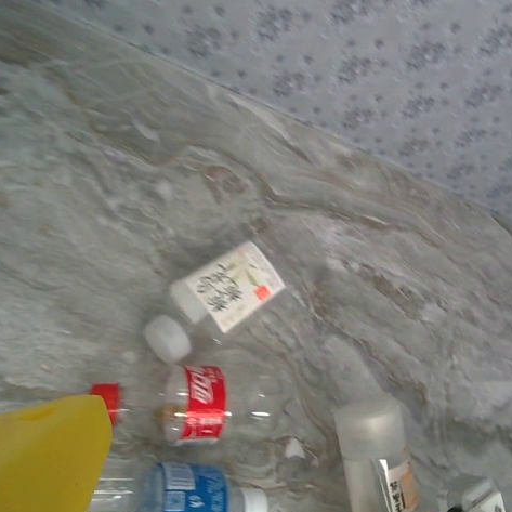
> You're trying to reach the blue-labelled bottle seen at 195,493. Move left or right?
Left
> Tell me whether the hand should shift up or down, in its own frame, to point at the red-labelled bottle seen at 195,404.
Down
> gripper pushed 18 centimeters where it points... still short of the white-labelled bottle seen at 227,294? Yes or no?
Yes
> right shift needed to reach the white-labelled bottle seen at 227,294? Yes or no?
No
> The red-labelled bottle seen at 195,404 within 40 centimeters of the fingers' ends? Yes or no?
Yes
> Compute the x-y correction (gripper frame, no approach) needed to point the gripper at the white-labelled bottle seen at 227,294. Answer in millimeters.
80 millimeters to the left; 117 millimeters down
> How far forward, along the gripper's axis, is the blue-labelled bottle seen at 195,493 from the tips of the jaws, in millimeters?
About 125 millimeters
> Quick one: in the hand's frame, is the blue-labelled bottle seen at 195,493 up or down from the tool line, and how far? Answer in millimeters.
200 millimeters down
